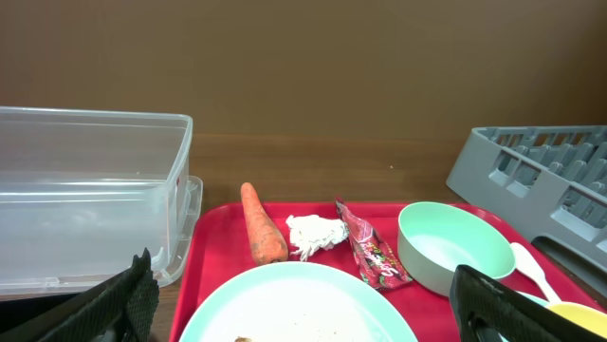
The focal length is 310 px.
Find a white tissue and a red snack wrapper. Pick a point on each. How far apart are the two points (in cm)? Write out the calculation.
White tissue: at (317, 232), depth ≈ 33.8 cm
Red snack wrapper: at (384, 275), depth ≈ 32.3 cm
Gap in the image plane ≈ 8.2 cm
Depth gap = 33.8 - 32.3 = 1.5 cm
Straight-line distance = √(gap in the image plane² + depth gap²) = √(8.2² + 1.5²) = 8.3 cm
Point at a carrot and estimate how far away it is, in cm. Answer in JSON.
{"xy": [266, 240], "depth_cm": 31.3}
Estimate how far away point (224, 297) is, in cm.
26.4
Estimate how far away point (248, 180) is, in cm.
47.0
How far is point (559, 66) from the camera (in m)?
0.691
